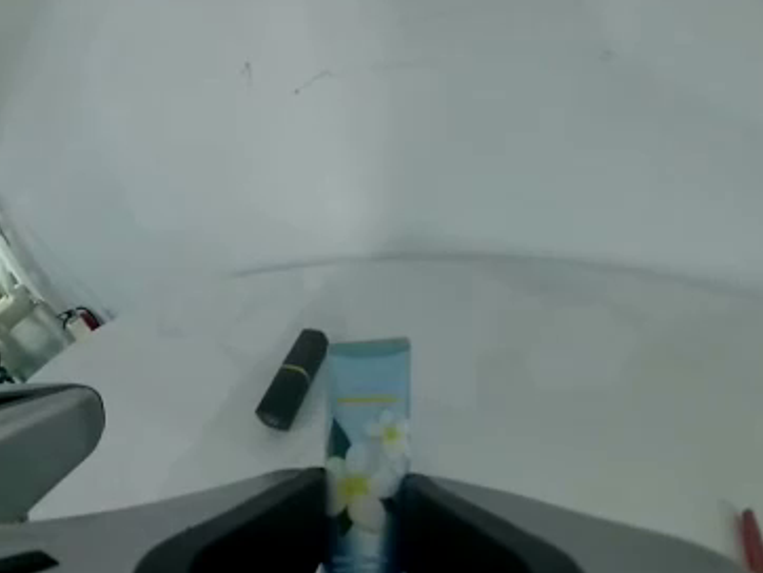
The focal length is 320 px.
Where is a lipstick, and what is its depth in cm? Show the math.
Pixel: (291, 378)
Endpoints: (269, 427), (317, 330)
Size in pixels = √((317 − 269)² + (427 − 330)²) = 108 px
Actual size ≈ 7.5 cm
Distance = focal length × actual size ÷ size in pixels = 320 × 7.5 ÷ 108 = 22.2 cm
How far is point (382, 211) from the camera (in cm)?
30.6
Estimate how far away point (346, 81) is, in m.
0.239
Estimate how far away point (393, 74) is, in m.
0.223
